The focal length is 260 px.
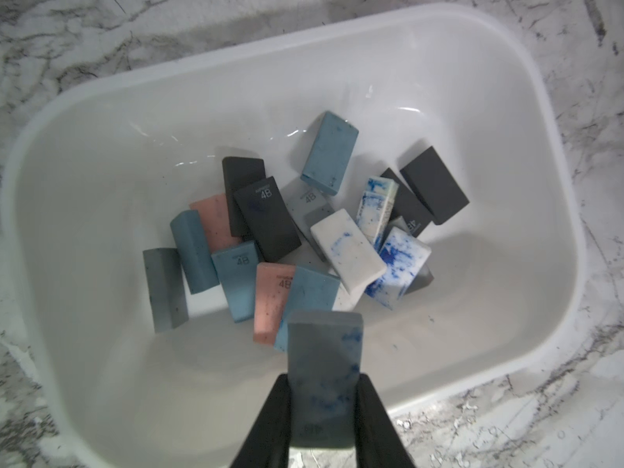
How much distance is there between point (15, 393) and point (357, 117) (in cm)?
26.3

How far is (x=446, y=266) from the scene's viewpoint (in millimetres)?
177

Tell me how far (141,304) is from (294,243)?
0.324ft

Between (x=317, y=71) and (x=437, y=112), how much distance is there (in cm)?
8.3

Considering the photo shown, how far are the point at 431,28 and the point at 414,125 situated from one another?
0.054 m

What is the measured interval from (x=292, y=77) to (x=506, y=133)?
4.65 inches

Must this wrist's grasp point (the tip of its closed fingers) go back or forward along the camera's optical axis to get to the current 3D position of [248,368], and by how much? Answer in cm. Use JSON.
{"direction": "forward", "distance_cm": 7.1}

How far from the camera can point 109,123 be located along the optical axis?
0.393ft

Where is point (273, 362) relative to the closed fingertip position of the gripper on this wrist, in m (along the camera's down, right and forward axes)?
(0.025, -0.026, 0.072)

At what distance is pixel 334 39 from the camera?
118mm

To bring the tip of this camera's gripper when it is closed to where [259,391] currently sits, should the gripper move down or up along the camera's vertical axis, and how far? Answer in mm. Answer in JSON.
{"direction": "down", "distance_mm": 41}

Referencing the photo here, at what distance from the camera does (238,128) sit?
152 mm

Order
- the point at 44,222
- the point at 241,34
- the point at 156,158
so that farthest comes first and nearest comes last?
1. the point at 241,34
2. the point at 156,158
3. the point at 44,222

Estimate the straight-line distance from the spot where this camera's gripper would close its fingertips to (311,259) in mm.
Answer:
81

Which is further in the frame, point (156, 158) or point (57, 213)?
point (156, 158)

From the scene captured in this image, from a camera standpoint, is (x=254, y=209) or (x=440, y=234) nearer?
(x=254, y=209)

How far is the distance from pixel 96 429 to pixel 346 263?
12.7 cm

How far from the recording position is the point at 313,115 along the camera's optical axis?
0.531 feet

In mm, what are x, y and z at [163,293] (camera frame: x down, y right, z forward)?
(30, -80, 143)

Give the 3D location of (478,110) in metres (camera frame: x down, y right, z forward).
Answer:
(-0.066, 0.095, 0.148)

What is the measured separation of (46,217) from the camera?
11.3 centimetres

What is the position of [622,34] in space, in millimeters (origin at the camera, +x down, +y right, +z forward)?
(-139, 231, 192)

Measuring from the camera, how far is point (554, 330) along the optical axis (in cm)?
11.9

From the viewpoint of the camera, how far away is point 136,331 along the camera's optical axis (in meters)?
0.152

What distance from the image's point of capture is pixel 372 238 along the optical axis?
0.148m

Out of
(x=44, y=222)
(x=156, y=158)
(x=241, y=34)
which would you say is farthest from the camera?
(x=241, y=34)

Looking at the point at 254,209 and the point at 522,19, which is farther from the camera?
the point at 522,19
